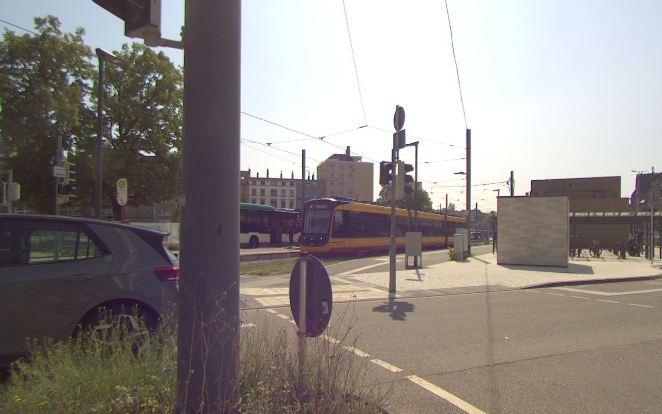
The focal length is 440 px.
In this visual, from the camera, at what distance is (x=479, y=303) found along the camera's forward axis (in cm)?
875

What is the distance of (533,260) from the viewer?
18342 millimetres

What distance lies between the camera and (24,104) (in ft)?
122

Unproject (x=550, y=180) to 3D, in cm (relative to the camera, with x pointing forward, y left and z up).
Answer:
(5214, -2616, 299)

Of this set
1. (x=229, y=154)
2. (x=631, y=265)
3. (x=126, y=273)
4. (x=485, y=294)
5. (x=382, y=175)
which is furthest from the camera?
(x=631, y=265)

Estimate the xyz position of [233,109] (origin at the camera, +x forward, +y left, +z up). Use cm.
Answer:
(249, 55, 53)

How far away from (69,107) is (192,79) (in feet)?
138

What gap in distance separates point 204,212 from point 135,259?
230 centimetres

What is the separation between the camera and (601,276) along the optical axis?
528 inches

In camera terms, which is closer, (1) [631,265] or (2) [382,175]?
(2) [382,175]

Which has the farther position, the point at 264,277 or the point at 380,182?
the point at 264,277

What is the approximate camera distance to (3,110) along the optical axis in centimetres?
3766

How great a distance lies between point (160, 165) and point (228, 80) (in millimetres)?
47019

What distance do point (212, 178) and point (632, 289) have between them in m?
12.0

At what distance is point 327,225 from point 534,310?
704 inches

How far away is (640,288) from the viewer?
1110cm

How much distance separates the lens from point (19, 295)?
3.77 metres

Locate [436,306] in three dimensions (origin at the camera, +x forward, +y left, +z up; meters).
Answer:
(8.46, -2.07, -1.87)

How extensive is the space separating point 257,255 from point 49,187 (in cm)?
2834

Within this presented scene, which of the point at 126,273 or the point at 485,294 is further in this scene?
the point at 485,294

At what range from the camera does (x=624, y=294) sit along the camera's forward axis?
1007 centimetres

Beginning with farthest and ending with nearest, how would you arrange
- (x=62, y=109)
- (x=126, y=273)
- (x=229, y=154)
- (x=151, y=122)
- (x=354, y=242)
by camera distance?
1. (x=151, y=122)
2. (x=62, y=109)
3. (x=354, y=242)
4. (x=126, y=273)
5. (x=229, y=154)

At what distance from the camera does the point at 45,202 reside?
137ft
